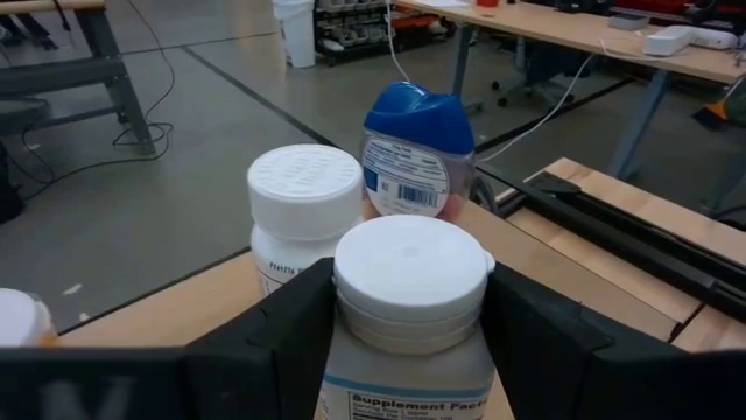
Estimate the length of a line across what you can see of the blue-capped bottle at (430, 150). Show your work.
Actual span ≈ 7.1 cm
Edge pixels: (363, 149), (473, 152)
Span in pixels = √((473 - 363)² + (152 - 149)²) = 110 px
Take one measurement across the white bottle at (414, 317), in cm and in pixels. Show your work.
Actual span ≈ 3.4 cm
Edge pixels: (338, 317), (478, 317)
Span in pixels = 478 - 338 = 140 px
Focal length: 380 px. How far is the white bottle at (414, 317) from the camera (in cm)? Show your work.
Depth = focal length · actual span / span in pixels = 380 · 3.4 / 140 = 9.2 cm
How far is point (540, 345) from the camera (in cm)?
7.3
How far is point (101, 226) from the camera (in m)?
1.548
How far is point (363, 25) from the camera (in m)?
3.522
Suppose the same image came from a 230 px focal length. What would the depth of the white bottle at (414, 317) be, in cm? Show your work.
Depth = focal length · actual span / span in pixels = 230 · 3.4 / 140 = 5.6 cm
